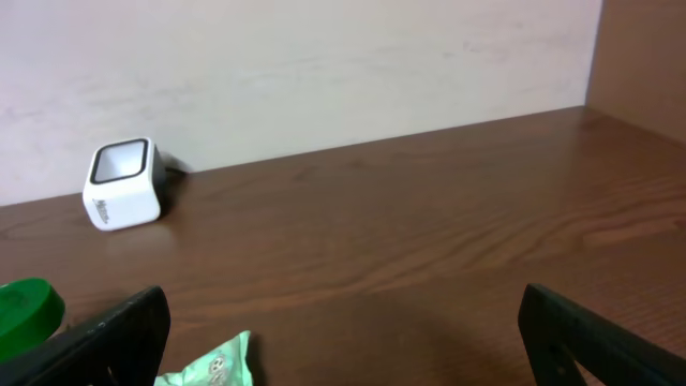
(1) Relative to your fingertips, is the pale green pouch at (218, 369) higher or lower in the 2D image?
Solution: Lower
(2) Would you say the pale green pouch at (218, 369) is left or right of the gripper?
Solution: left
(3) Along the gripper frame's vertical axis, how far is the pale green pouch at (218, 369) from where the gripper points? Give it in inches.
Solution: 5.9 down
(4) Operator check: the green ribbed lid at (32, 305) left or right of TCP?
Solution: left
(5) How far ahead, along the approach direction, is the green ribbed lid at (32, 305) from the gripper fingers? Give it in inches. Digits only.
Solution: 4.4
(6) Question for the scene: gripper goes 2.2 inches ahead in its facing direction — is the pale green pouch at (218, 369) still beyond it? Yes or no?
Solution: Yes
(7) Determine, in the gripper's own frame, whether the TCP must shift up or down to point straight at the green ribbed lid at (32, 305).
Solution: down
